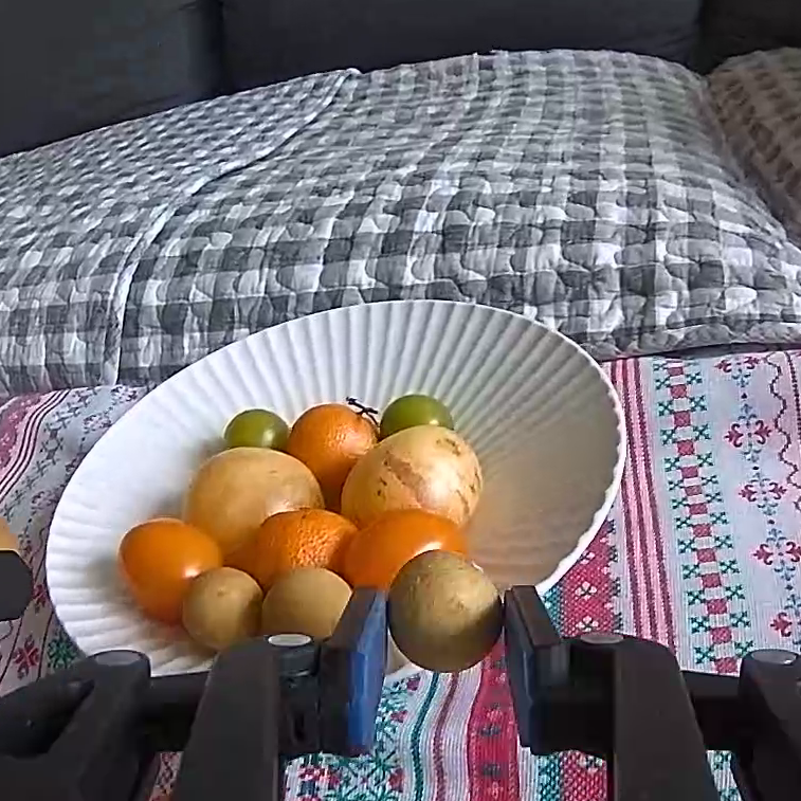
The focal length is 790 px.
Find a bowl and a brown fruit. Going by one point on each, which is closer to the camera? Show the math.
Bowl: pixel (535, 381), depth ≈ 30.3 cm
Brown fruit: pixel (443, 607), depth ≈ 13.7 cm
Depths: 13.7 < 30.3
Closer to the camera: brown fruit
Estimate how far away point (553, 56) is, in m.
0.69
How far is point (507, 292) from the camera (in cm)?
36.0
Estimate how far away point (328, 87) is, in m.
0.73
